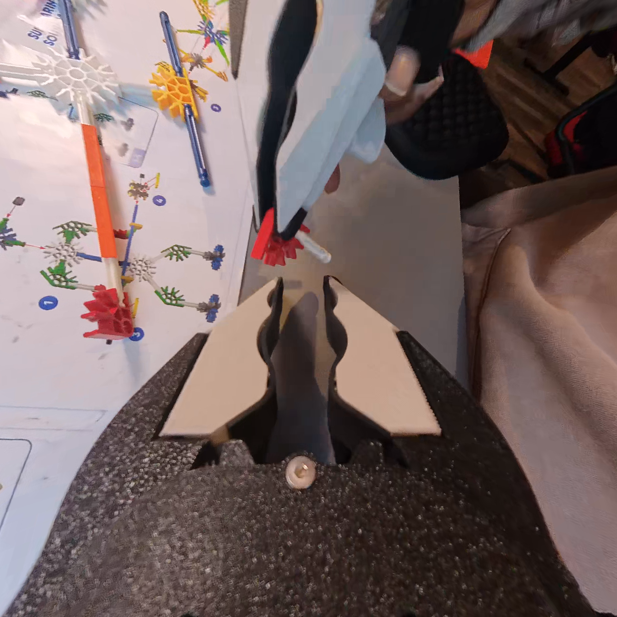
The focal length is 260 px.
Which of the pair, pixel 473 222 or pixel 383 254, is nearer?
pixel 383 254

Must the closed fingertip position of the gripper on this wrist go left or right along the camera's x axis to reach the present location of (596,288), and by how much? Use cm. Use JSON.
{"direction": "right", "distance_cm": 16.6}

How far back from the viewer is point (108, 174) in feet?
0.468

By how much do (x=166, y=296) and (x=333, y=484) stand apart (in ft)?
0.410

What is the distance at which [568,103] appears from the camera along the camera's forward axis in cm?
213.8

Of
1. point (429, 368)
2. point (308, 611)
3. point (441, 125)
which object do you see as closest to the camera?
point (308, 611)

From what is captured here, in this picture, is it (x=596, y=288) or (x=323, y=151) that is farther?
(x=596, y=288)

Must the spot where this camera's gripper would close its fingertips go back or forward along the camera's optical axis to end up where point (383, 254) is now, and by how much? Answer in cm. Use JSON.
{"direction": "forward", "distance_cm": 4.6}

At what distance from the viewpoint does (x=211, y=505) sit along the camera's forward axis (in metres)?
0.047

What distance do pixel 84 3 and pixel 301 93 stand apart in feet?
0.637

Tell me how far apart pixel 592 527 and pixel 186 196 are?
27.0 centimetres

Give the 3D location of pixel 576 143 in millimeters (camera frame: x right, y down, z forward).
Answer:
(1319, -813, 1273)

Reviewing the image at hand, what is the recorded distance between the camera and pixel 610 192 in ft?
0.647

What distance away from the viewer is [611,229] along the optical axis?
0.159 m

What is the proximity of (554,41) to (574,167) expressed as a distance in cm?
160.3

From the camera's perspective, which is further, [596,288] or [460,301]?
[460,301]

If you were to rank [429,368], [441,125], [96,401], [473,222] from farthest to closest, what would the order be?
[473,222]
[441,125]
[96,401]
[429,368]

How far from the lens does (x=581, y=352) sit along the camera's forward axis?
0.138m

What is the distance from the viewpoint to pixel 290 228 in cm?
10.2

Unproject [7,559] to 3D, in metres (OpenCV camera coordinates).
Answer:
(-0.110, 0.091, 0.094)

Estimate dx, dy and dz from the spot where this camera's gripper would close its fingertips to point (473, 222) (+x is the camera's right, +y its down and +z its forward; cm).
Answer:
(16.6, -7.3, 10.8)

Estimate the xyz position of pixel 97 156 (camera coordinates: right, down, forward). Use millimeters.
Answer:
(-109, -78, 133)

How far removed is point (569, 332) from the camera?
14.5 cm

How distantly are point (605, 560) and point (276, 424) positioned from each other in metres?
0.162

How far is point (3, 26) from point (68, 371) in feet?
0.639

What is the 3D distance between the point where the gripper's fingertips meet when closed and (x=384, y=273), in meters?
0.072

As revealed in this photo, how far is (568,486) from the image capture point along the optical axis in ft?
0.427
